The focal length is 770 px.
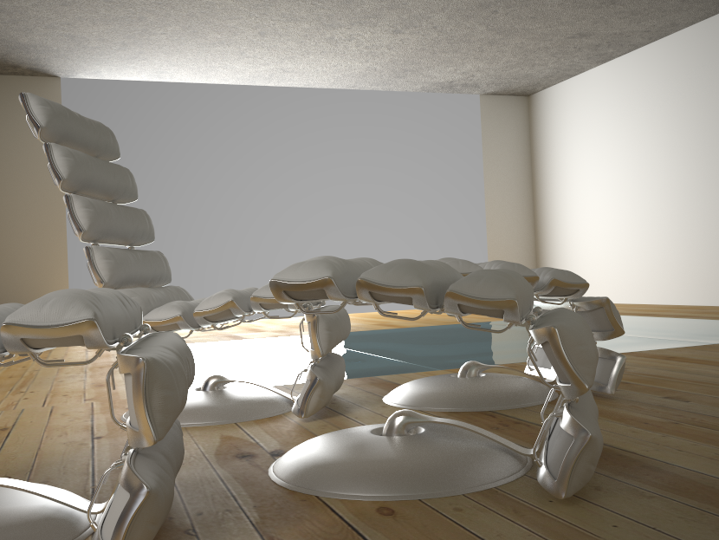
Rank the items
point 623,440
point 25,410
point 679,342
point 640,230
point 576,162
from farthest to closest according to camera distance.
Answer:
point 576,162 → point 640,230 → point 679,342 → point 25,410 → point 623,440

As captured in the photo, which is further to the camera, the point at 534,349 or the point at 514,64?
the point at 514,64

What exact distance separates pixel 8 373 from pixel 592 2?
16.1ft

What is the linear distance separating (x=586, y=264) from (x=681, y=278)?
1.40 m

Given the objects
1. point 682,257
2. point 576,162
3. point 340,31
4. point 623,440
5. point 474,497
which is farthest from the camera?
point 576,162

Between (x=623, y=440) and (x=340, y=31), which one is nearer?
(x=623, y=440)

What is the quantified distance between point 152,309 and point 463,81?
21.8 feet

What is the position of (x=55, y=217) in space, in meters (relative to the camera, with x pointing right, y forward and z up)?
(-2.90, 7.34, 0.50)

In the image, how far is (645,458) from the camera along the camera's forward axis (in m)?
1.56

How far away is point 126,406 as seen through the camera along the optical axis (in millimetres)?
2554

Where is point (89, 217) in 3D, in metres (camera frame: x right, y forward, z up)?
(-0.77, 2.19, 0.15)

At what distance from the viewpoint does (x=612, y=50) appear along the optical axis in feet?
24.1

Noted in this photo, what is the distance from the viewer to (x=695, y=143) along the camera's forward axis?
6.71m

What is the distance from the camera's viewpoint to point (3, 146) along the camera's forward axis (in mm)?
7202

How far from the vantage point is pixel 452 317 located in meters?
6.70

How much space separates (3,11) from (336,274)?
526 centimetres

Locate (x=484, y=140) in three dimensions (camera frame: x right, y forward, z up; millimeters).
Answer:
(1459, 8929, 1505)

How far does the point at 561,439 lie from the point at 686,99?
6.29 metres

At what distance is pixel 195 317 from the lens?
214cm

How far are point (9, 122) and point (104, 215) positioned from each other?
570cm

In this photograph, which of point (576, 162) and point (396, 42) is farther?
point (576, 162)

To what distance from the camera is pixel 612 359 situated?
2271 mm

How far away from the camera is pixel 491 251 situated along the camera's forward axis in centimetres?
893
